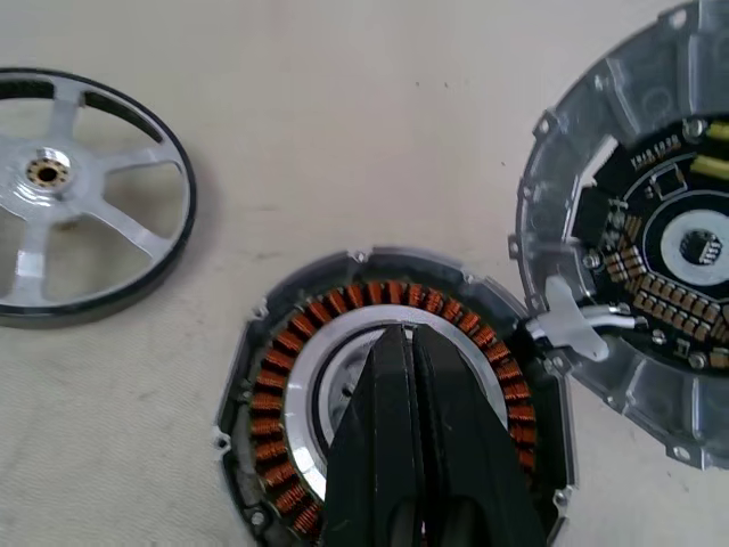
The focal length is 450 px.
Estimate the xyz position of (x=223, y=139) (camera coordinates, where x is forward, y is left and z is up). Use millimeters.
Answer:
(178, 54, 51)

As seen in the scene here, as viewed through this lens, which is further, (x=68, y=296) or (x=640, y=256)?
(x=68, y=296)

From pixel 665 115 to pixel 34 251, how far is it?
6.23 inches

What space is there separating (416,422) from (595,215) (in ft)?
0.246

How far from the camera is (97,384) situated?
126 mm

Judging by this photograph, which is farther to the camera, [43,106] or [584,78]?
[43,106]

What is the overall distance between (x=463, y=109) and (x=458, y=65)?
34 mm

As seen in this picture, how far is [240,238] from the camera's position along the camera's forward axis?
0.512 ft

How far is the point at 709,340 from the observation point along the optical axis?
0.095 meters

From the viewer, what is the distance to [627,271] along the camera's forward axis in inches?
4.22

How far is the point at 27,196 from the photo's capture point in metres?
0.125

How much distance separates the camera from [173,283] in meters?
0.147

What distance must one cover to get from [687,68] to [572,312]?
5.8cm

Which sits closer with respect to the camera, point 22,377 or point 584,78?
point 584,78

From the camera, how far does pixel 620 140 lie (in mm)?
101

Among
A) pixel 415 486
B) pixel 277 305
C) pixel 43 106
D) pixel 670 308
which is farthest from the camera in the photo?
pixel 43 106

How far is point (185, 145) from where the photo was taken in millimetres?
174

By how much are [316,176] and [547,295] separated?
97 millimetres

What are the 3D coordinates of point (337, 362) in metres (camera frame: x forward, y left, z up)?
(0.118, 0.006, -0.024)

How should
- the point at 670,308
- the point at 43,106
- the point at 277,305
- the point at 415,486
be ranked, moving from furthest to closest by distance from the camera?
the point at 43,106, the point at 277,305, the point at 670,308, the point at 415,486

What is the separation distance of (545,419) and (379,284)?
0.059 meters

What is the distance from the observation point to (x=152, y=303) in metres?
0.142

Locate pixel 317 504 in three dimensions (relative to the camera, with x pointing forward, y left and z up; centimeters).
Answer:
(10.1, 1.0, -5.3)
